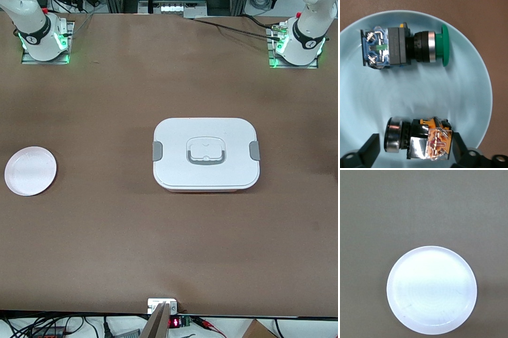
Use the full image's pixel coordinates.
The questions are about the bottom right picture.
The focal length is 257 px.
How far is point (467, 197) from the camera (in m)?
0.503
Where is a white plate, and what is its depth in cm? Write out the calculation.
Position in the image: (432, 290)
Edge pixels: (386, 290), (477, 290)
Apparent size = 477 - 386 = 91 px
Actual size ≈ 18.6 cm
Distance from the camera = focal length * actual size / apparent size = 257 * 18.6 / 91 = 52.5 cm
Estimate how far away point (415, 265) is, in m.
0.526
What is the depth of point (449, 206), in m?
0.507
